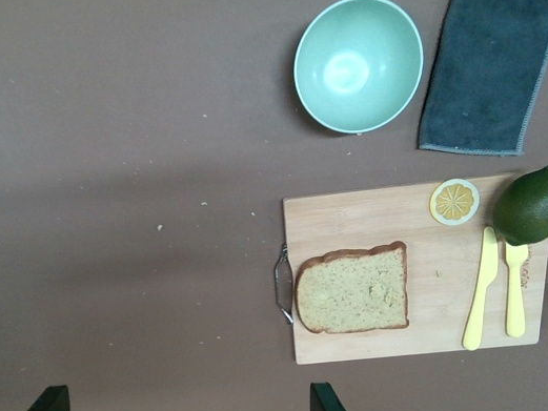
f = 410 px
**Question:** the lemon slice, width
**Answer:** approximately 2 inches

